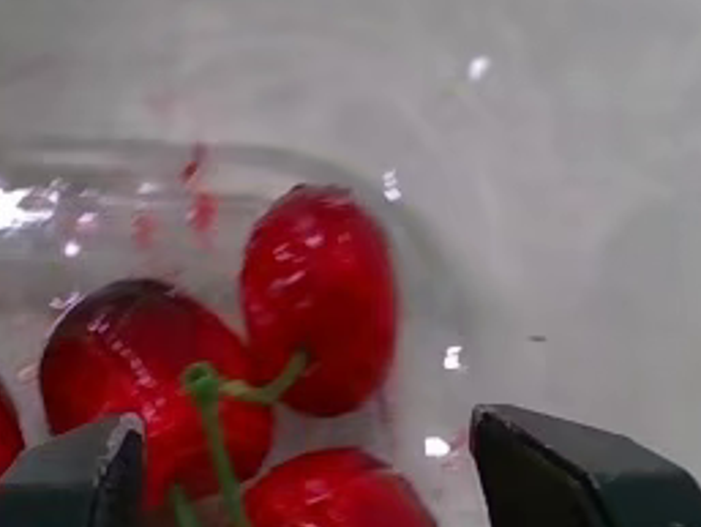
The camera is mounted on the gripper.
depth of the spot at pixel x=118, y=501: 7.9cm
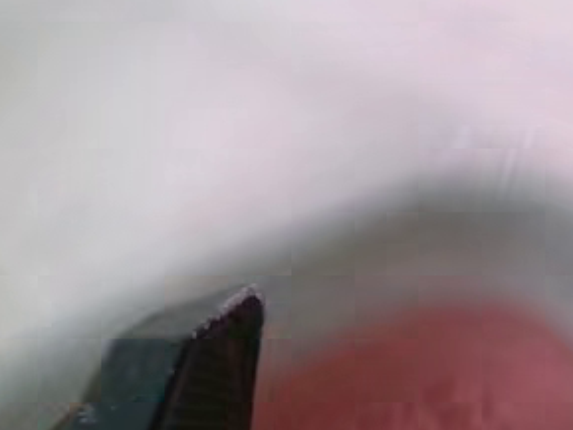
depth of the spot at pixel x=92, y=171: 24.5cm
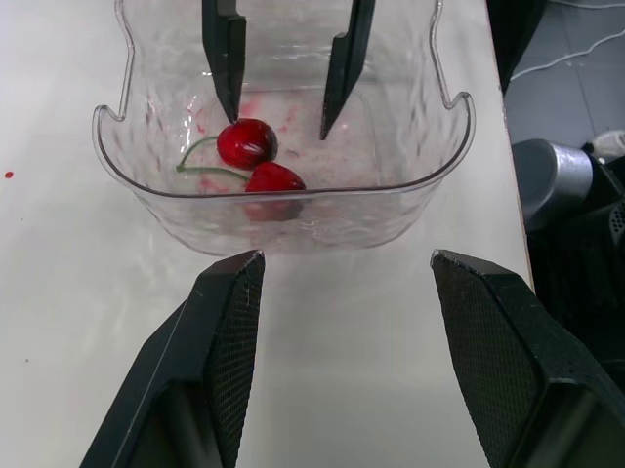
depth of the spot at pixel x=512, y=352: 6.2cm
